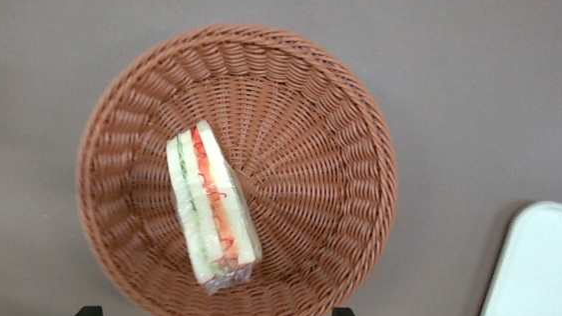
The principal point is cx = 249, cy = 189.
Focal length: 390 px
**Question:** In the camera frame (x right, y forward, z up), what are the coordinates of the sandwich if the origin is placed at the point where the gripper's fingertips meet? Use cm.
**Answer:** (-1.7, 15.0, 3.8)

